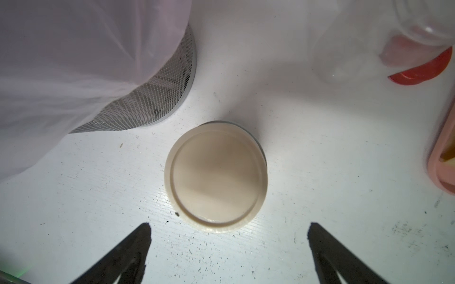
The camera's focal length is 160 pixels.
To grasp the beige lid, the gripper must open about 7.9 centimetres.
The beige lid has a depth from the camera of 12.2 centimetres.
